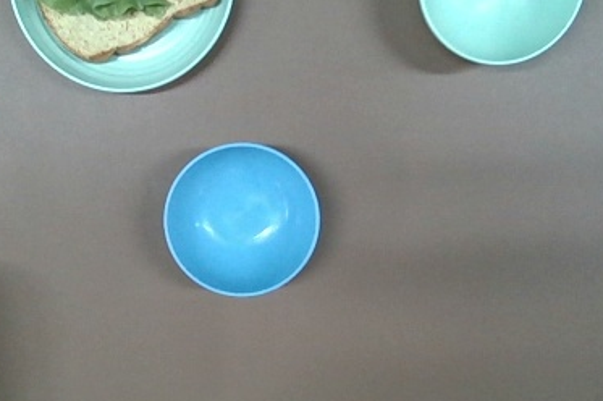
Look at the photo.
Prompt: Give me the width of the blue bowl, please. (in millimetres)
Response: 137

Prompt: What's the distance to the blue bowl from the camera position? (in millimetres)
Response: 584

